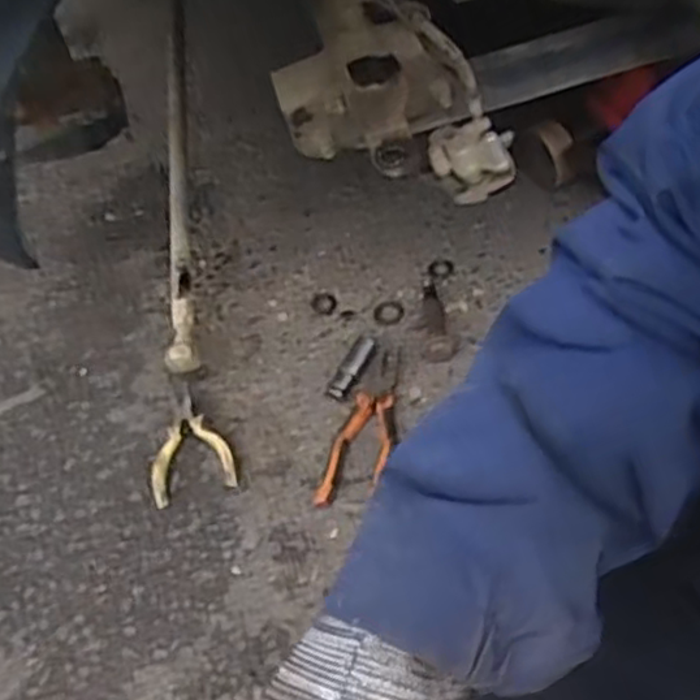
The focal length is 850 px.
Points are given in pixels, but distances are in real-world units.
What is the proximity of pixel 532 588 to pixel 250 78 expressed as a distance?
1076mm

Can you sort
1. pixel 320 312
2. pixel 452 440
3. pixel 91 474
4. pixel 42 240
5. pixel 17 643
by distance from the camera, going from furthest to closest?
1. pixel 42 240
2. pixel 320 312
3. pixel 91 474
4. pixel 17 643
5. pixel 452 440

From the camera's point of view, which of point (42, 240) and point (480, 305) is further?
point (42, 240)

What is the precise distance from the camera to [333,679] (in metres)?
0.296

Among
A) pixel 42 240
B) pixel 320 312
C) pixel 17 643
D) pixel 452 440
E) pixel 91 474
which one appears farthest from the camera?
pixel 42 240

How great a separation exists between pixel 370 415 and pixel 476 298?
204 mm

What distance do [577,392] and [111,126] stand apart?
0.692m

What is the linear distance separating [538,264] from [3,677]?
71.6 cm

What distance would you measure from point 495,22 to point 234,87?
1.618 ft

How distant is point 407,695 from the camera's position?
0.961ft

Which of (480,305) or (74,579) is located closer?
(74,579)

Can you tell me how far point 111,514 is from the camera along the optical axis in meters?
0.902

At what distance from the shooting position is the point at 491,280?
1026 millimetres

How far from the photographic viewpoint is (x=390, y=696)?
290 mm

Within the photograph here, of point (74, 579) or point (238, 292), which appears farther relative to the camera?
point (238, 292)

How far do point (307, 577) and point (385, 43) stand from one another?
517mm

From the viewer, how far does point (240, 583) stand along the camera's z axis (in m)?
0.834

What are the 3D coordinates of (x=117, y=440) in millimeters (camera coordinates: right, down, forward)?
(-250, 98, 956)

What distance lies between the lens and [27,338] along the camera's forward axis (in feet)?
3.496

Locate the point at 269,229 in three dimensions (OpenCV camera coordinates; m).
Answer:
(-0.104, -0.161, 1.136)

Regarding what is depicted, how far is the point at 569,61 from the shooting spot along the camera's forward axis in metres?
0.878

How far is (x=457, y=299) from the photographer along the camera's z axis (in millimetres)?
1007

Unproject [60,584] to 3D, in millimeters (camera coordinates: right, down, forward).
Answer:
(-279, 228, 864)
